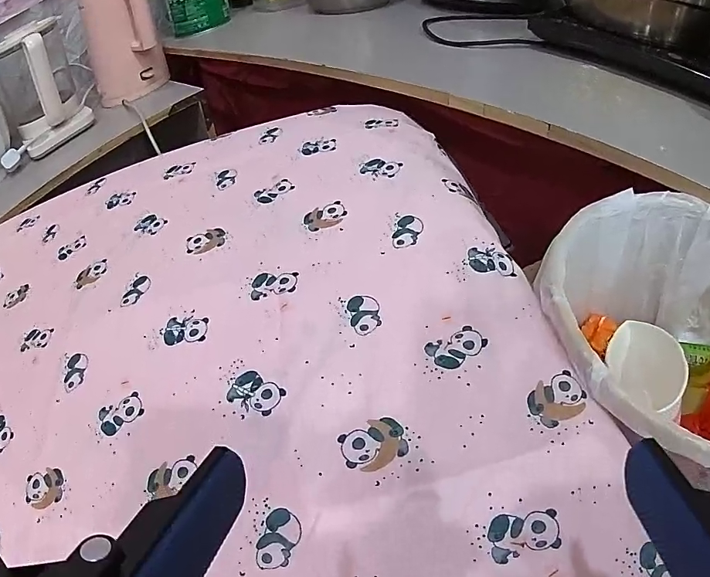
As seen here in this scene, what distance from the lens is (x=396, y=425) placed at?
0.244 m

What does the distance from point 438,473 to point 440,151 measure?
1.009ft

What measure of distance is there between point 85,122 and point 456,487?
32.13 inches

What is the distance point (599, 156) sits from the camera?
37.9 cm

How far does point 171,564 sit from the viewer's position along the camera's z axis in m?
0.074

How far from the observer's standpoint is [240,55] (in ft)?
2.181

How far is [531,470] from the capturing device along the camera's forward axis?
0.690 ft

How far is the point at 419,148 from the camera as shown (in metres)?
0.429

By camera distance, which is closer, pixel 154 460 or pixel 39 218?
pixel 154 460

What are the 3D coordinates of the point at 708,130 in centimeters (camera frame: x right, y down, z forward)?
(37.2, -17.9, 38.9)

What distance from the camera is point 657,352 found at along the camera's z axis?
0.244 m

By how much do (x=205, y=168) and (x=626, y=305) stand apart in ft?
1.458

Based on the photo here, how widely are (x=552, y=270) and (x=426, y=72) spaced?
333 mm

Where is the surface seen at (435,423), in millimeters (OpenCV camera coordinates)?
(41, 71, 240)

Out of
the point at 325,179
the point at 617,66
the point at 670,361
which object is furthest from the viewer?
the point at 617,66

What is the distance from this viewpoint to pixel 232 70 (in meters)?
0.742
